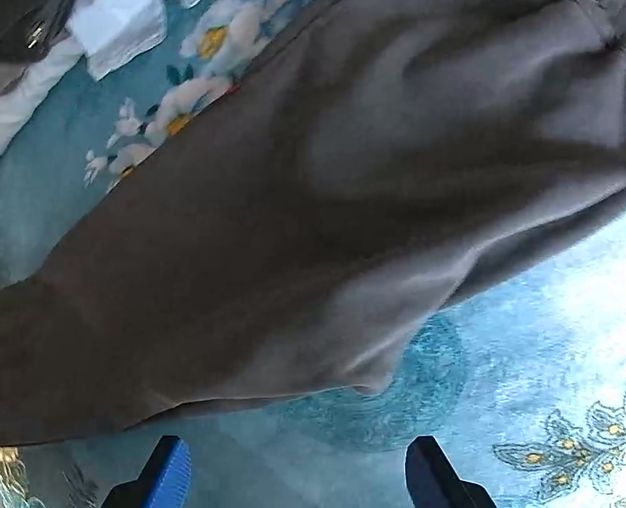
Q1. depth check: the surface at column 346, row 115 vs the surface at column 115, row 36, which is farther
Reply in plain English.
A1. The surface at column 115, row 36, it's more distant.

Q2. How far away from the viewer does the surface at column 488, row 165 sit? Reply in plain English.
A2. That's 7.7 inches.

Q3. Need depth of the surface at column 443, row 74 from the camera. Reply in plain English.
A3. Maybe 7.8 inches.

